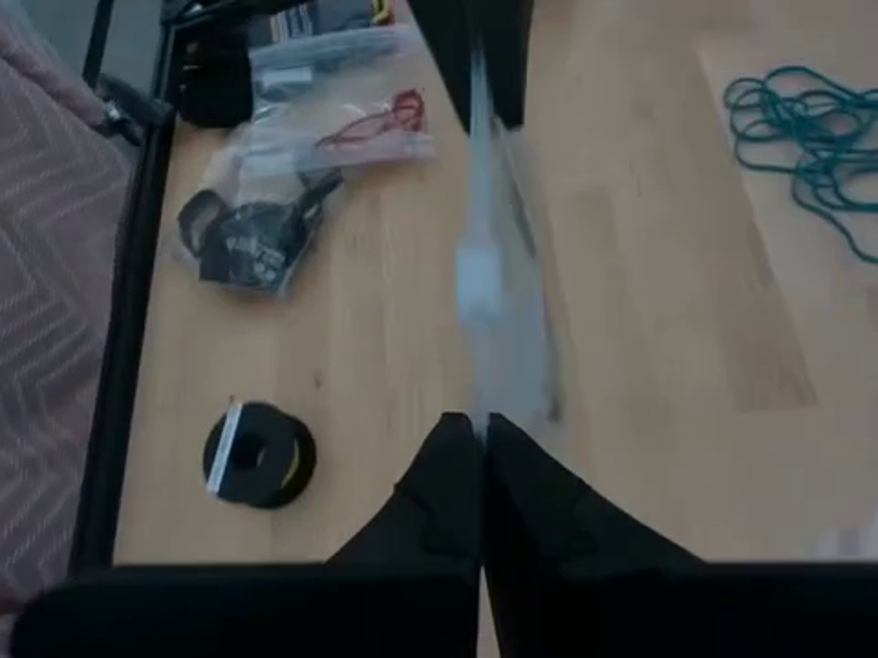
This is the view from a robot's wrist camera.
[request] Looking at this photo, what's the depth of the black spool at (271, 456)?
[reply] The depth is 38.0 cm.
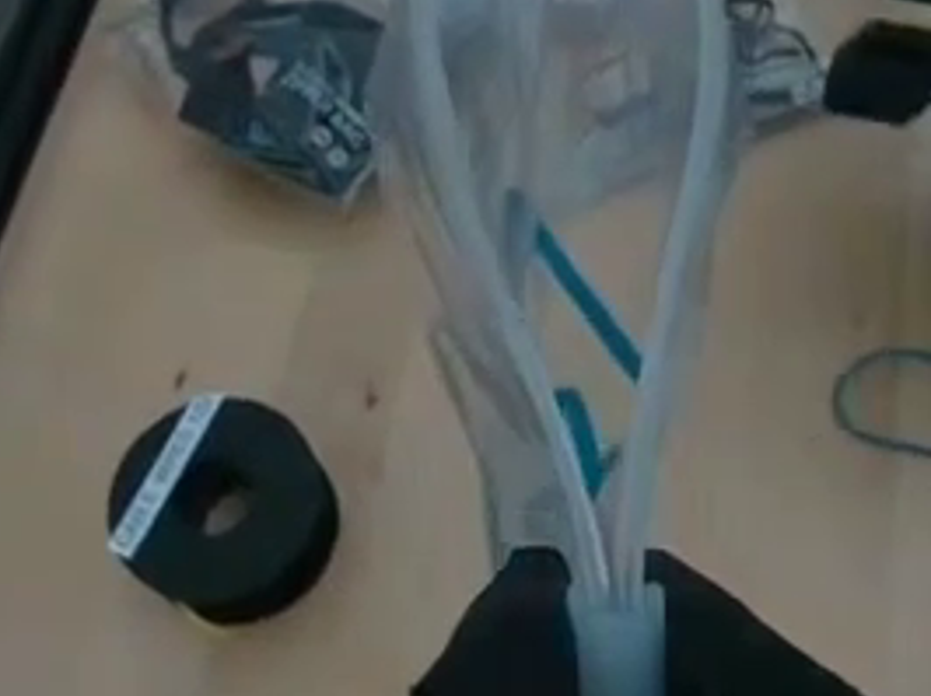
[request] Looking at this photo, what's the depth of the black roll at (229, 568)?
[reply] The depth is 34.7 cm.
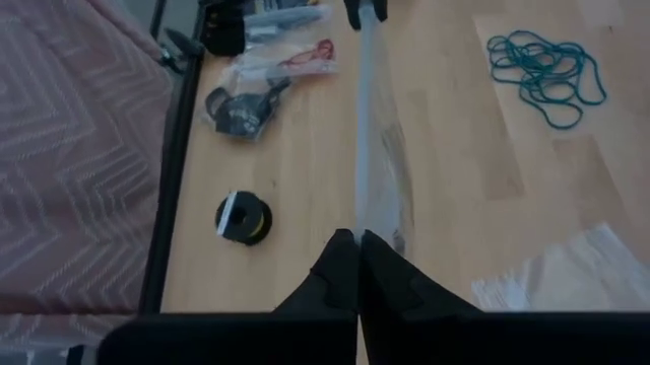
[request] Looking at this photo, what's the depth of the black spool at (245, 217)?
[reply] The depth is 42.4 cm.
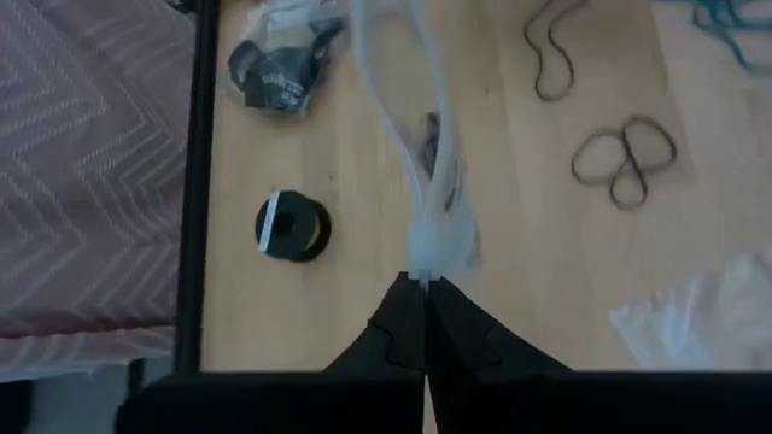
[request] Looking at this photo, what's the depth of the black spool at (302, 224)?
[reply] The depth is 36.6 cm.
